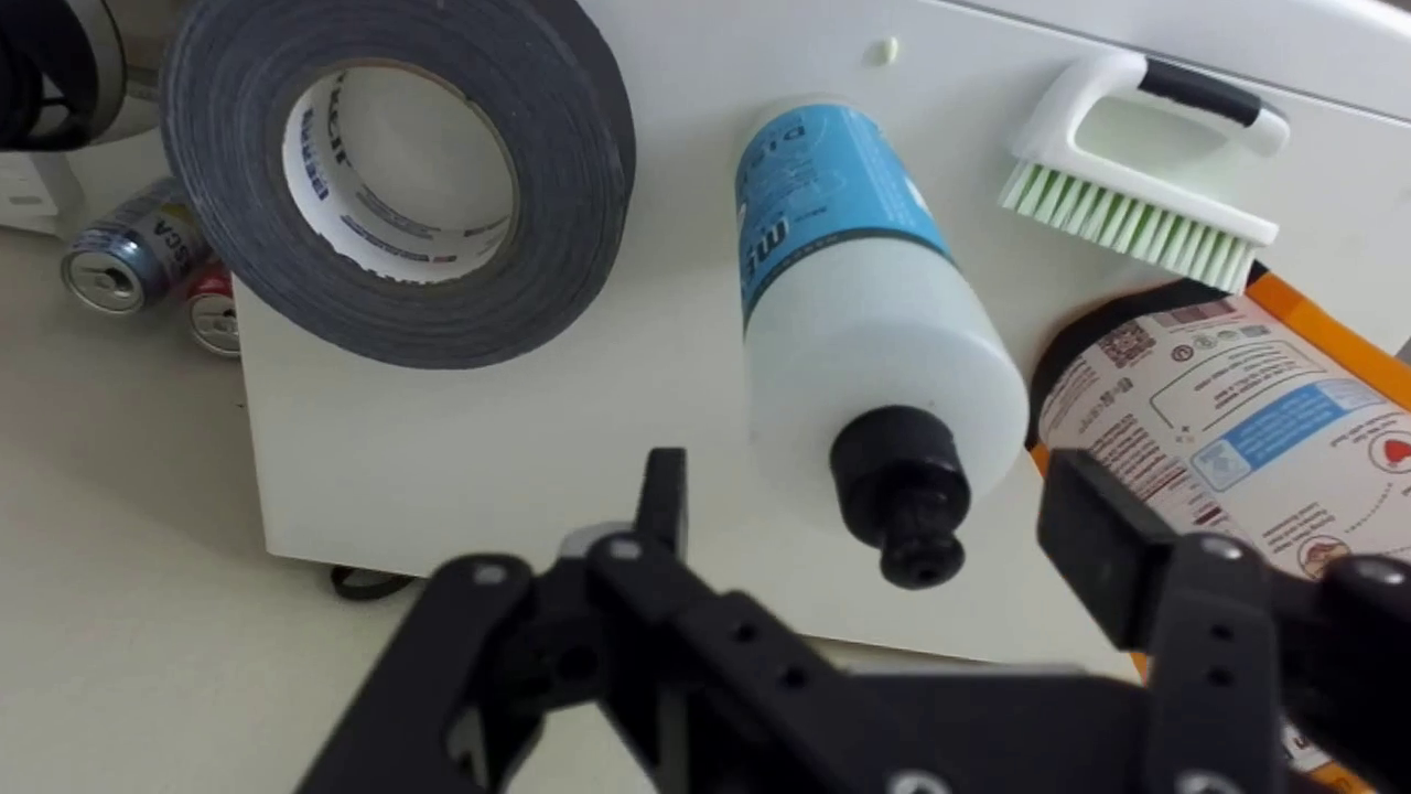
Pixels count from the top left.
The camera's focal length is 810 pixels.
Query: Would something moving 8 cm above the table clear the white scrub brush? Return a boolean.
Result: true
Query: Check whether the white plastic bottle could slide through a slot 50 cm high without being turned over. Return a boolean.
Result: true
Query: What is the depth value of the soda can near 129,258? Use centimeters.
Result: ~55.5 cm
